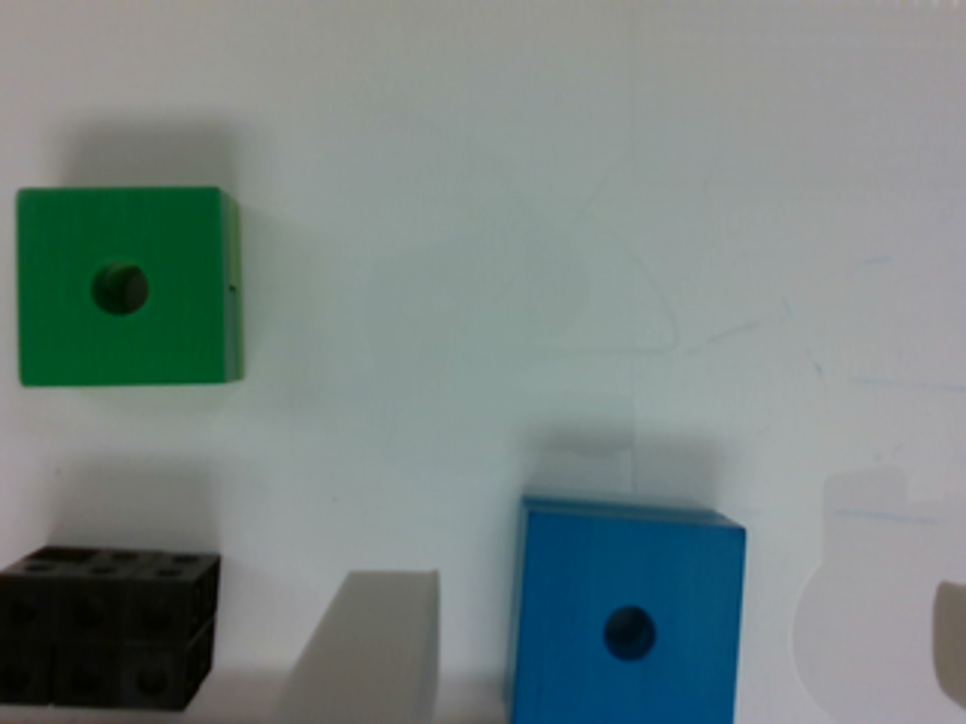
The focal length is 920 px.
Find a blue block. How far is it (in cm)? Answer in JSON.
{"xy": [629, 586], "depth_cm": 28.8}
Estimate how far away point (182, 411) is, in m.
0.309
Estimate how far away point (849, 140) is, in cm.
32.1
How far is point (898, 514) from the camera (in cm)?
32.4
